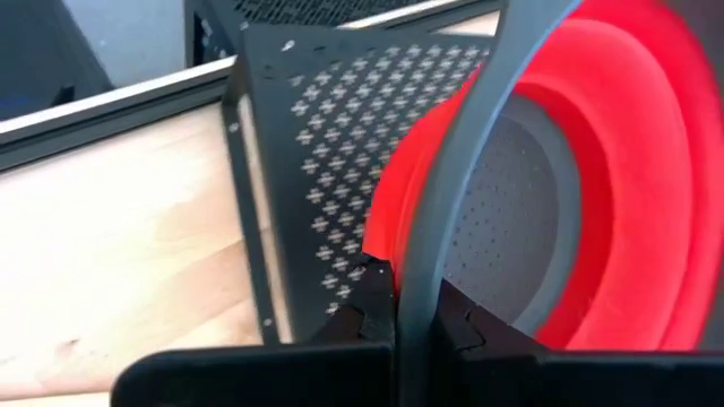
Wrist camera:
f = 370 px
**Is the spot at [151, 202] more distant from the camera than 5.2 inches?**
yes

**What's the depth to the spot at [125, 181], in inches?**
10.6 inches

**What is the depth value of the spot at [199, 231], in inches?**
11.5 inches

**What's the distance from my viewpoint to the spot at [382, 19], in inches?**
13.7 inches

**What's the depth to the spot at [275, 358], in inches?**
1.4 inches

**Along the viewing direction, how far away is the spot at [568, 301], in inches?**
7.0 inches

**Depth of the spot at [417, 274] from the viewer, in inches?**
2.9 inches

